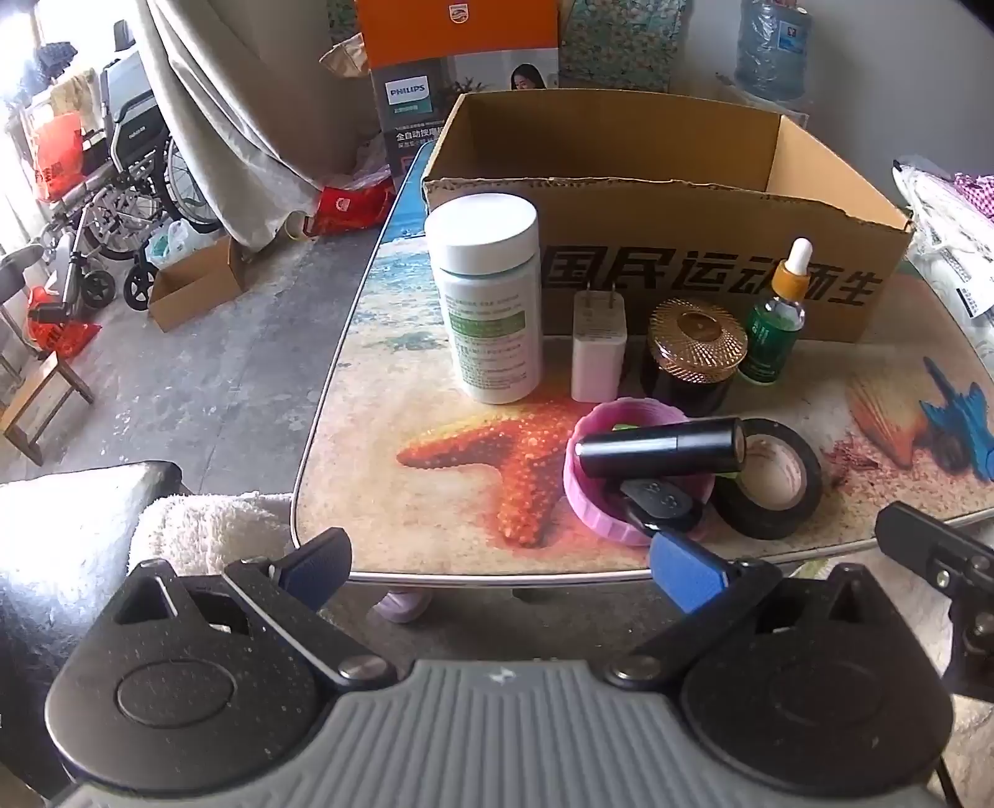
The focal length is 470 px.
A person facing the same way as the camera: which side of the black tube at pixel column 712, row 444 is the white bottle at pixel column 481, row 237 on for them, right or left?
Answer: left
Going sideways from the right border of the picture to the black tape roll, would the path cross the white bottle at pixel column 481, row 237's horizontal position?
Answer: no
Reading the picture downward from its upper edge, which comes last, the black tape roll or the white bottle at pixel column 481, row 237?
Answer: the black tape roll
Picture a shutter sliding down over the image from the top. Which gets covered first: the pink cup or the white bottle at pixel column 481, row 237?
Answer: the white bottle
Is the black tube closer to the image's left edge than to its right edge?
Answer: no
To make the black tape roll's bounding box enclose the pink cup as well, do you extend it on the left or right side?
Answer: left
